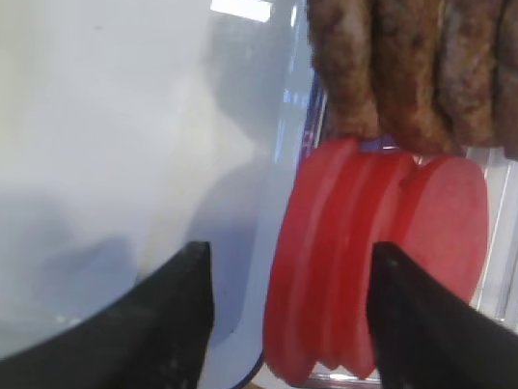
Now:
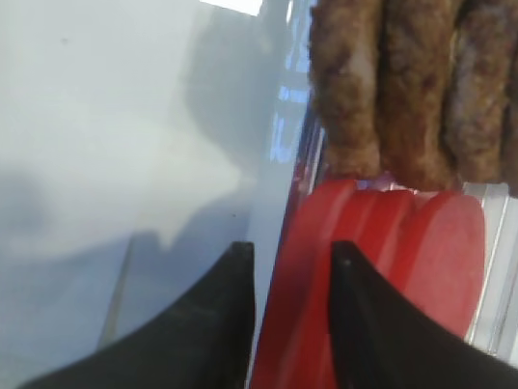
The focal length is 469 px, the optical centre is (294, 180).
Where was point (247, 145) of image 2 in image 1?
[260, 119]
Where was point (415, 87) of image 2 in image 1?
[405, 47]
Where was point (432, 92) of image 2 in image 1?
[421, 51]
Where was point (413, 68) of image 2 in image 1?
[402, 29]
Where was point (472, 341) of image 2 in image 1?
[480, 306]
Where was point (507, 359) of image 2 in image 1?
[516, 324]
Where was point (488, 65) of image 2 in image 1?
[472, 27]
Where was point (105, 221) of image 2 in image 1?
[134, 190]
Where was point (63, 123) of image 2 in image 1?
[96, 101]
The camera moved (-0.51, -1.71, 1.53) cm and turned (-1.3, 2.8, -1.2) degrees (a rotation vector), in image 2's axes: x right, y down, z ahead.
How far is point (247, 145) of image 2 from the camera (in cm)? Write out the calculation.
Same point in image 1: (260, 119)
Lens distortion: small
With the camera's turn undone = (260, 119) rotated by (1.3, -2.8, 1.2) degrees = (238, 107)
Disparity in y = 107 - 145 = -38 px
Pixels from centre = 107 - 180 = -73 px
Depth = (focal length * move down - pixels from centre * move ahead) / disparity = (469 * (-1.71) - (-73) * 1.53) / (-38) = (-801.99 - (-111.69)) / (-38) = -690.3 / (-38) = 18.2 cm
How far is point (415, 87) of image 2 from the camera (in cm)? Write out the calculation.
Same point in image 1: (405, 47)
Lens distortion: small
With the camera's turn undone = (405, 47) rotated by (1.3, -2.8, 1.2) degrees = (385, 39)
Disparity in y = 39 - 87 = -48 px
Pixels from centre = 39 - 180 = -141 px
Depth = (focal length * move down - pixels from centre * move ahead) / disparity = (469 * (-1.71) - (-141) * 1.53) / (-48) = (-801.99 - (-215.73)) / (-48) = -586.26 / (-48) = 12.2 cm
